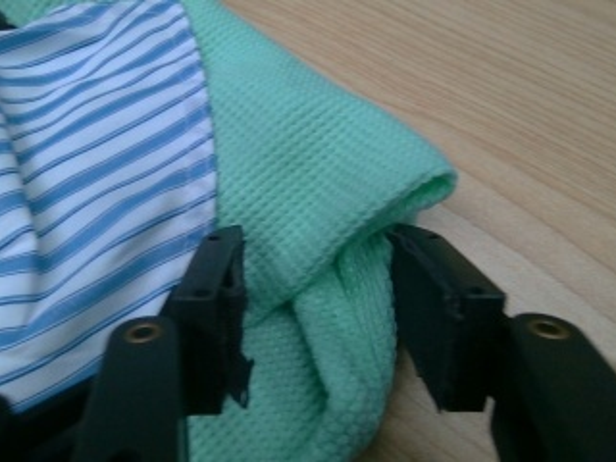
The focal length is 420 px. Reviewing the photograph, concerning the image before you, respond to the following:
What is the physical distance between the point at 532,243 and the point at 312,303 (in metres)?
0.072

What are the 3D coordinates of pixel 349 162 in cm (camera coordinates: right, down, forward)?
(0.9, -1.5, 9.0)

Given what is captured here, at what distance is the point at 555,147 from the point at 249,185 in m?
0.100

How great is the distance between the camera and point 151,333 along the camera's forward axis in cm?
6.4

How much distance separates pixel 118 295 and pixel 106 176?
0.028m

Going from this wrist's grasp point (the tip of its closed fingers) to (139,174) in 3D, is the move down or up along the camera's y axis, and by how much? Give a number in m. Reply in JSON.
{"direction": "up", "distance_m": 0.019}

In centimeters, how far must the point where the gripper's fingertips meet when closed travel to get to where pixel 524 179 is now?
6.8

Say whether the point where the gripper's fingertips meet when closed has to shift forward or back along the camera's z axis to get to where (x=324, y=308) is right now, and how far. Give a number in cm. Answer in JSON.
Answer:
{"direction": "back", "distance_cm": 2.7}

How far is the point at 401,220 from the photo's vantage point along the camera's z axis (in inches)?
3.71

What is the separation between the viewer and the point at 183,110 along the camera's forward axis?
10.0 centimetres

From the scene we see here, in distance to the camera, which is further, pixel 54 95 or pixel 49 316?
pixel 54 95

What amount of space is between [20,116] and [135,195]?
0.128ft

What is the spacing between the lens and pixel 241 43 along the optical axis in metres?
0.112

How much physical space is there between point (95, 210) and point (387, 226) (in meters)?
0.063

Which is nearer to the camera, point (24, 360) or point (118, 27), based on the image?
point (24, 360)

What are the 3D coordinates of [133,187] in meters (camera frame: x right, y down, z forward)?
(-0.039, -0.010, 0.091)

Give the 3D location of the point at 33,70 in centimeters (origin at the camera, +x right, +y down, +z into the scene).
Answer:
(-7.5, -4.4, 10.8)

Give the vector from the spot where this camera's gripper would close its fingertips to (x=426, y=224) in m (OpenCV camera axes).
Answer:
(0.032, -0.008, 0.010)

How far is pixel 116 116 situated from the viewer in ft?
0.326

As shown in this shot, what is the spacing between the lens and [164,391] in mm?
52

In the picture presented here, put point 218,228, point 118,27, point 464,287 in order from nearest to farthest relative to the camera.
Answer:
point 464,287 → point 218,228 → point 118,27

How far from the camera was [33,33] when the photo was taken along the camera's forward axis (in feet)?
0.363

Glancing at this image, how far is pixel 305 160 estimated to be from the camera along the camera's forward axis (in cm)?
9.2

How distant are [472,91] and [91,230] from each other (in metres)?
0.125

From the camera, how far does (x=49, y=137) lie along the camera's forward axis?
0.313ft

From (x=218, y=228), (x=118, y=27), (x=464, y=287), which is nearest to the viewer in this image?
(x=464, y=287)

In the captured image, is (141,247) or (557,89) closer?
(141,247)
